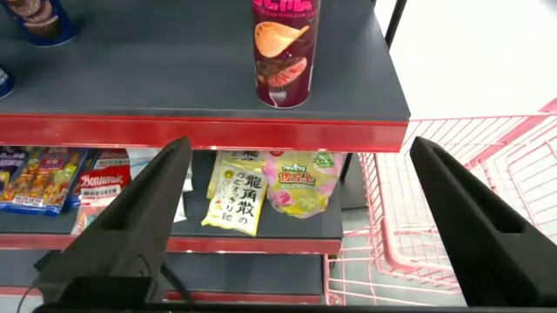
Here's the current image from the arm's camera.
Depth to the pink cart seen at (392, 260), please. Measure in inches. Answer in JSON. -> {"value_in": 17.3}
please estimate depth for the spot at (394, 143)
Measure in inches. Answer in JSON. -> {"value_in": 13.3}
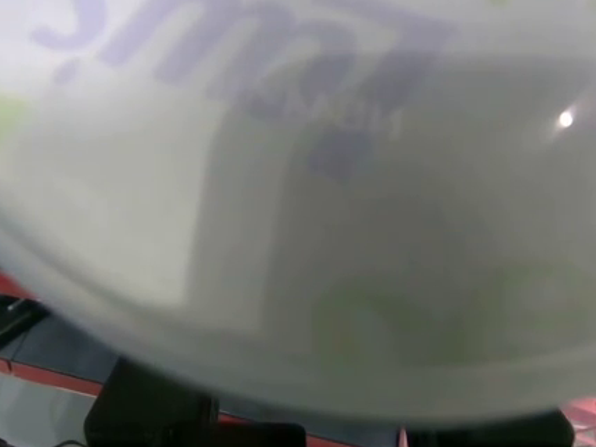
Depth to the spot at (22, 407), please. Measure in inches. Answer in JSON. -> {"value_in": 40.5}
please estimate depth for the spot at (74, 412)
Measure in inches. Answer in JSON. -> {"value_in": 40.7}
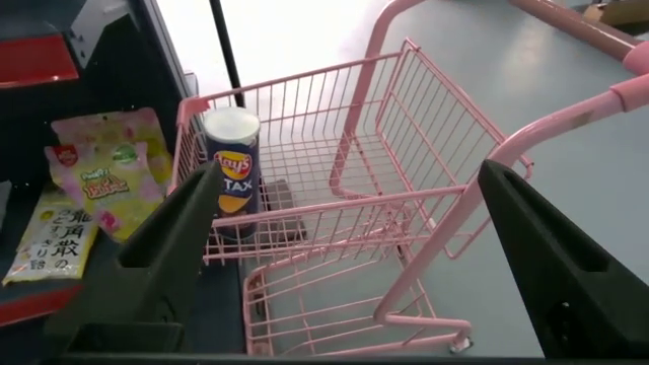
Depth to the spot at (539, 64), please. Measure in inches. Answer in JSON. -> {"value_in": 86.9}
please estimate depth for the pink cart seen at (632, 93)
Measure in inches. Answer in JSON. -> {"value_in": 13.0}
